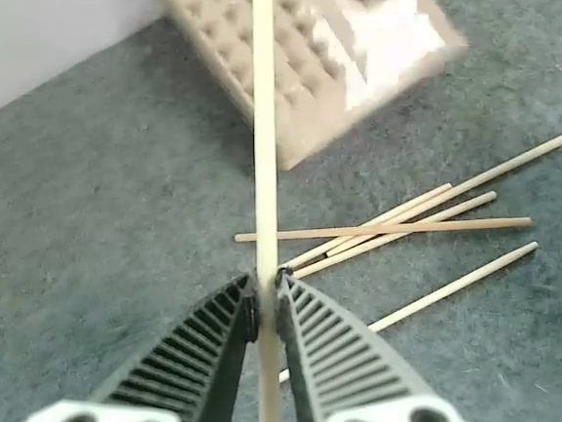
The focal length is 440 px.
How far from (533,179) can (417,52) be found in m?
0.111

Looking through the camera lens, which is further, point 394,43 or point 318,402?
point 394,43

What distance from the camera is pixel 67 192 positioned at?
1.268 ft

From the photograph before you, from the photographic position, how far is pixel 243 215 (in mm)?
333

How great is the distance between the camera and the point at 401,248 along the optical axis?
292 millimetres

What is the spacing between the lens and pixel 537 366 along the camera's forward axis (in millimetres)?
246

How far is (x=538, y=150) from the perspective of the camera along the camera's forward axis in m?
0.291

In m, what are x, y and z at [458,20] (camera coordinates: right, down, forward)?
(0.139, -0.149, 0.350)

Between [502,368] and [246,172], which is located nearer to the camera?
[502,368]

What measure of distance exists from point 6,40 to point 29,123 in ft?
0.255

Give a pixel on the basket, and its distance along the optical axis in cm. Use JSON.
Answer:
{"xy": [331, 52], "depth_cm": 29.6}

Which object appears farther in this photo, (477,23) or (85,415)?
(477,23)

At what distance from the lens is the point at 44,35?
1.381 feet

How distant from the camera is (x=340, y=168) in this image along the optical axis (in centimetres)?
32.7

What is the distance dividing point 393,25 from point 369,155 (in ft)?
0.287

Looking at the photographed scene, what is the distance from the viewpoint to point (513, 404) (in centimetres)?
24.2

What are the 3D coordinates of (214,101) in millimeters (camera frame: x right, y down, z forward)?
(-58, -95, 384)

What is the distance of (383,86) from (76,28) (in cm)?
31.1
